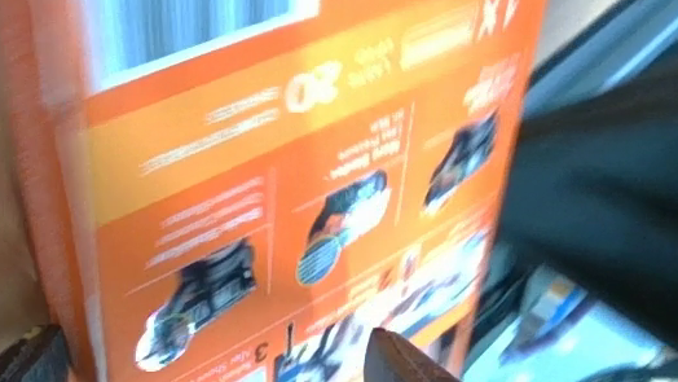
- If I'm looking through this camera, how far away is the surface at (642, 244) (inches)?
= 7.3
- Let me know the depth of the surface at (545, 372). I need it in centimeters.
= 45.7
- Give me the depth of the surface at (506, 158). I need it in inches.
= 7.0
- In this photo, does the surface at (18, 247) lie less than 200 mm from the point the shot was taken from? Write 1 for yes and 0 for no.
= 1
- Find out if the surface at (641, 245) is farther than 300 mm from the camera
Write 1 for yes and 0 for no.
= 0
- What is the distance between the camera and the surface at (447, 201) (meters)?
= 0.168
